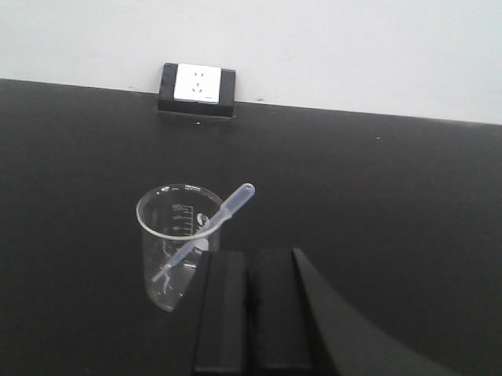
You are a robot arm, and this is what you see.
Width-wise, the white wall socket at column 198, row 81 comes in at 8.8cm.
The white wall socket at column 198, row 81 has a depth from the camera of 77.3cm.
